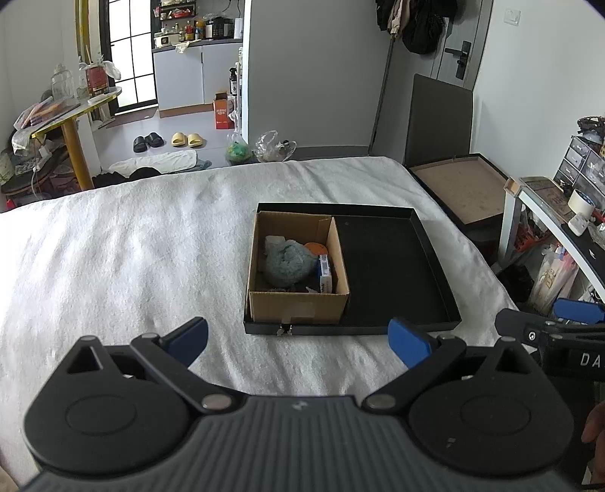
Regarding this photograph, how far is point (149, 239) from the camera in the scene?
0.612m

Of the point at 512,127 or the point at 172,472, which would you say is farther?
the point at 512,127

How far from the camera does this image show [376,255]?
0.611 metres

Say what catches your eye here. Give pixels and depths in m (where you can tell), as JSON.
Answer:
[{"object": "shallow black tray", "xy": [397, 265], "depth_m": 0.596}, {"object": "small blue-and-white carton", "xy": [325, 274], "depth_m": 0.472}, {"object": "grey-blue fluffy cloth", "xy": [289, 265], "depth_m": 0.486}, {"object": "brown cardboard box", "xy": [299, 302], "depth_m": 0.414}, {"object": "cluttered desk", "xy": [559, 215]}]

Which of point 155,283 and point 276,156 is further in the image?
point 276,156

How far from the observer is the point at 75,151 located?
91.7 centimetres

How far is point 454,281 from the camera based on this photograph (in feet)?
1.846

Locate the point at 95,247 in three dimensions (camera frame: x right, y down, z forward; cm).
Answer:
(-51.5, -1.0, 58.0)

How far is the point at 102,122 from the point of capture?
7.656 feet

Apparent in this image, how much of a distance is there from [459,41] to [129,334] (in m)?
1.655

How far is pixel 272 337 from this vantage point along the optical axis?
18.17 inches

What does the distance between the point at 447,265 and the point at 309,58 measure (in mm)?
1470

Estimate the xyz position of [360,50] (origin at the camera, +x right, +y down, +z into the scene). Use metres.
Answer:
(0.397, -1.271, 1.413)

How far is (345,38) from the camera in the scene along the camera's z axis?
4.393 feet

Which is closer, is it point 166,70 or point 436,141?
point 436,141

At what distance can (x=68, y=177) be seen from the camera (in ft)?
3.696

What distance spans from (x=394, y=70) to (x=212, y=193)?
4.966ft

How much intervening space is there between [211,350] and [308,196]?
493 millimetres
